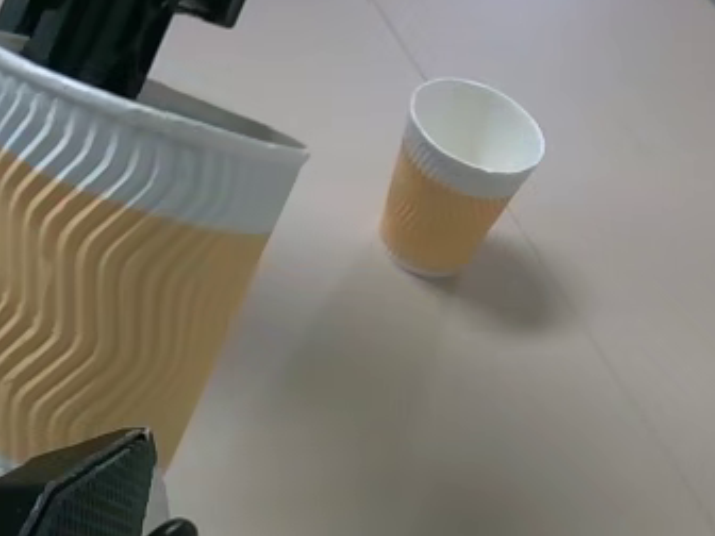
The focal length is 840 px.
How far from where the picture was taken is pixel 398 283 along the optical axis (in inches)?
18.02

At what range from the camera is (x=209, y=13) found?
8.36 inches

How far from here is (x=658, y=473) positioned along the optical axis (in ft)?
1.37

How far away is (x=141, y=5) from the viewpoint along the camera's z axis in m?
0.20

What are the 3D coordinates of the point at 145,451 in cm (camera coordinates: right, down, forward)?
(-2.6, 2.2, 10.1)

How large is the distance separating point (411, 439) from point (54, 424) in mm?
225

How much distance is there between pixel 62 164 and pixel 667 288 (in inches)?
17.20

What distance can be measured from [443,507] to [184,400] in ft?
0.65

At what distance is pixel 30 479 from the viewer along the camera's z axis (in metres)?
0.08

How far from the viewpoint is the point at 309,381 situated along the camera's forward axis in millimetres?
394

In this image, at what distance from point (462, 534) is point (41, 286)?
24.2 cm

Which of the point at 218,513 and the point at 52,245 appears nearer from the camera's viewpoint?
the point at 52,245

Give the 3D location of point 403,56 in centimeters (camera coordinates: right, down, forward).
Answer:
(3.2, -14.7, 61.6)

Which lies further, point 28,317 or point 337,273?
point 337,273

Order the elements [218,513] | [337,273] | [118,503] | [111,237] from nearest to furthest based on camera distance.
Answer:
[118,503] → [111,237] → [218,513] → [337,273]

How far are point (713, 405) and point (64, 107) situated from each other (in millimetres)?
407

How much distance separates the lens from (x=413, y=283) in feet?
1.51

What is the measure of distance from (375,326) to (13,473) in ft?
1.15

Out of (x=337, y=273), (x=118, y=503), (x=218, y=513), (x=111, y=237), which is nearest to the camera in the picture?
(x=118, y=503)

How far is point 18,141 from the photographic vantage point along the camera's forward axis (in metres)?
0.17

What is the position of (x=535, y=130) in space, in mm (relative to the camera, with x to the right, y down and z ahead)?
(88, -67, 432)

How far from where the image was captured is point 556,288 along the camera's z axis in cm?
49.5

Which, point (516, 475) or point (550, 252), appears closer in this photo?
point (516, 475)
